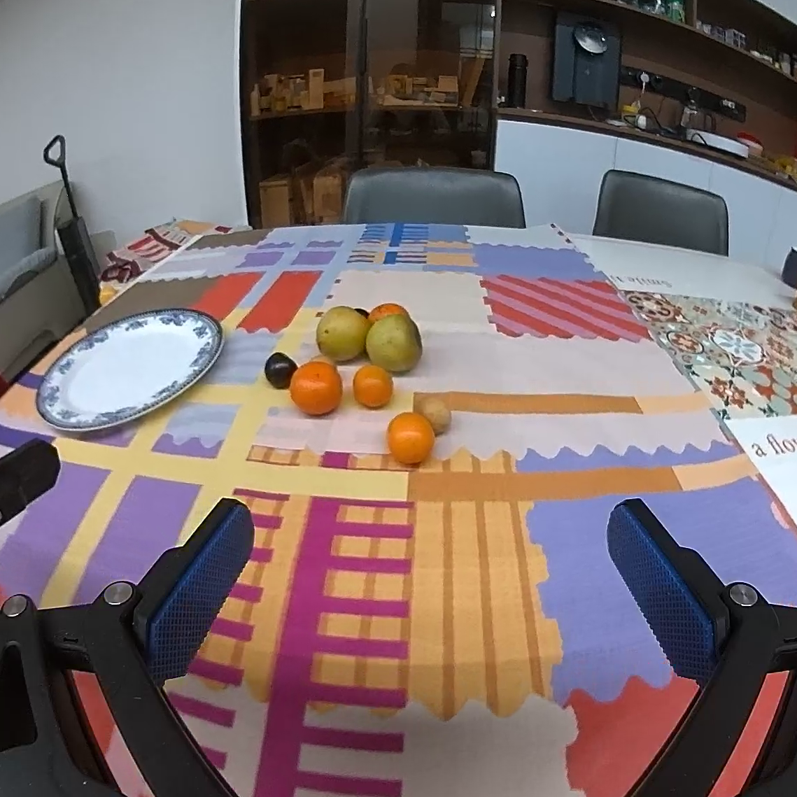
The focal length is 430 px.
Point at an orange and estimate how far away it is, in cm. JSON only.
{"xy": [410, 436], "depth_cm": 27.5}
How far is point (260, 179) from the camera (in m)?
1.343
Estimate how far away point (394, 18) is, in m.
1.090
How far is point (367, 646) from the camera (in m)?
0.179
